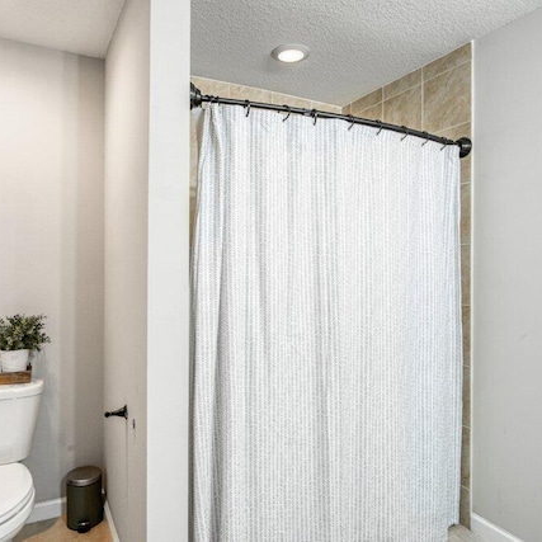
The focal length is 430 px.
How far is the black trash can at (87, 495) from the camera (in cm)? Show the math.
Edges: (83, 465), (85, 532)
Physical span ≈ 32.5 cm
Apparent span = √((85 − 83)² + (532 − 465)²) = 67 px
Distance = focal length × physical span / apparent span = 430 × 32.5 / 67 = 208.6 cm
